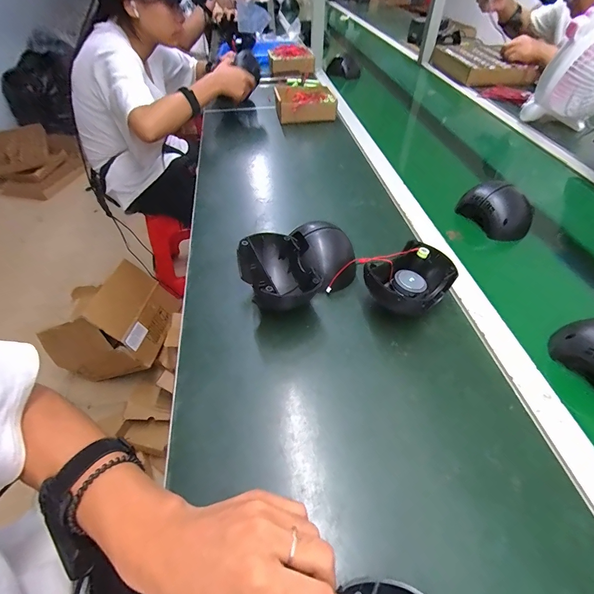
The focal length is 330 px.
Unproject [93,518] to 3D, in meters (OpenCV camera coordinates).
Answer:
(-0.159, 0.173, 0.259)

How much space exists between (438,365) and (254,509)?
0.277 metres

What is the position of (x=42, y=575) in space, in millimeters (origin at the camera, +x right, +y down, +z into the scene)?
(-257, 282, 337)

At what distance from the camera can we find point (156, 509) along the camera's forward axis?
25.8cm

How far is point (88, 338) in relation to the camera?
1036 millimetres

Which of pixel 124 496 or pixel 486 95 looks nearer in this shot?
pixel 124 496

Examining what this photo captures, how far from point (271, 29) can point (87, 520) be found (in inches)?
75.30

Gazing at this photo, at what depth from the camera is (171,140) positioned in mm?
1200

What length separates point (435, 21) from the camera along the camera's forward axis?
1.240 metres

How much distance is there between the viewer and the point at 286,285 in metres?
0.483

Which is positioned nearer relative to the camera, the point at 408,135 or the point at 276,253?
the point at 276,253

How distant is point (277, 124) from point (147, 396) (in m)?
0.927

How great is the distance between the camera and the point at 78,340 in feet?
3.431

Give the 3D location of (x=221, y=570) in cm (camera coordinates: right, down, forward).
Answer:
(-4.7, 17.1, 20.8)

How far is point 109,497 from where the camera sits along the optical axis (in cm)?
26.8

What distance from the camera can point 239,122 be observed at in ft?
3.005

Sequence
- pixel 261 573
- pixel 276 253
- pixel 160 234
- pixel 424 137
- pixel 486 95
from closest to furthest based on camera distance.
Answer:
1. pixel 261 573
2. pixel 276 253
3. pixel 486 95
4. pixel 160 234
5. pixel 424 137

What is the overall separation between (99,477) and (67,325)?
0.909m

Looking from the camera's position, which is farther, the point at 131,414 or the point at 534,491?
the point at 131,414

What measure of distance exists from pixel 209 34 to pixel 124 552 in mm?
2097

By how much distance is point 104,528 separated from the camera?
0.829 ft

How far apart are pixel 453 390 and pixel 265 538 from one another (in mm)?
268

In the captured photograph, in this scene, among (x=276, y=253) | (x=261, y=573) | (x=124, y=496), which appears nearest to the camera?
(x=261, y=573)
